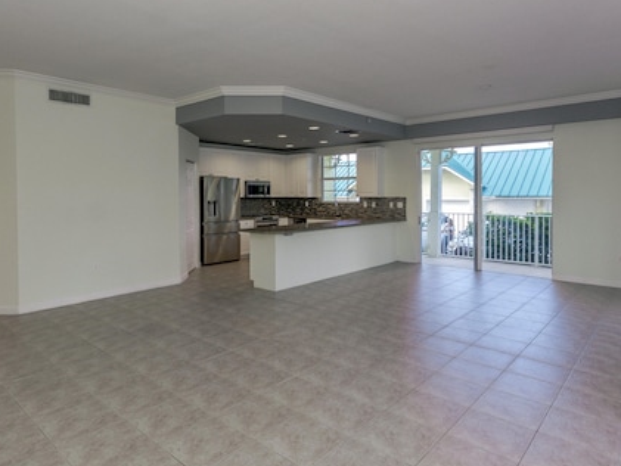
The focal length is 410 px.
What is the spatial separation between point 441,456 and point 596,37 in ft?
12.1

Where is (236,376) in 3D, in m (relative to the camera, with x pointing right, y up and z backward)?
(-0.56, -1.06, -3.09)

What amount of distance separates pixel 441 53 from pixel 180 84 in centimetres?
304

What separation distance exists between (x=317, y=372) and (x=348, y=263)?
3901 millimetres

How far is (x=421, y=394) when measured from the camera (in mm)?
2861

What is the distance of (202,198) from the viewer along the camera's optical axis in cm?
767

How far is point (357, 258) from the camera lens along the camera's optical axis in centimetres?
720

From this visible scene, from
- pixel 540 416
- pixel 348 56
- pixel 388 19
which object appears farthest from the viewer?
pixel 348 56

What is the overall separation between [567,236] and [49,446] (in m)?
6.70

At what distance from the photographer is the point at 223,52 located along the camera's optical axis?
3768mm

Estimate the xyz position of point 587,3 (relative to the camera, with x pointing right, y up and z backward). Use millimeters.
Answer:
(2004, 1671, -2931)

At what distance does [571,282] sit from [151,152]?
21.0 ft

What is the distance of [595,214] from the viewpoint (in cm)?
605

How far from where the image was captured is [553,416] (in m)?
2.63

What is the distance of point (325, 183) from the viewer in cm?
915

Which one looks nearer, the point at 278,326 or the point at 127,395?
the point at 127,395

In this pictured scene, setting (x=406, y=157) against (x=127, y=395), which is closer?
(x=127, y=395)

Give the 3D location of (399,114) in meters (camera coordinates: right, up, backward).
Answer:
(1.53, 2.09, -7.02)

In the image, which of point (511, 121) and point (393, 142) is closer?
point (511, 121)

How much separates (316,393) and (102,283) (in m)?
3.67

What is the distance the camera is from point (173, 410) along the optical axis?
2.61 metres

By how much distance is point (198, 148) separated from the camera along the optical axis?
725 centimetres

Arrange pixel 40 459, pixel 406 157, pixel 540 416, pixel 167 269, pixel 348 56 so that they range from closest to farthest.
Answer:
pixel 40 459
pixel 540 416
pixel 348 56
pixel 167 269
pixel 406 157
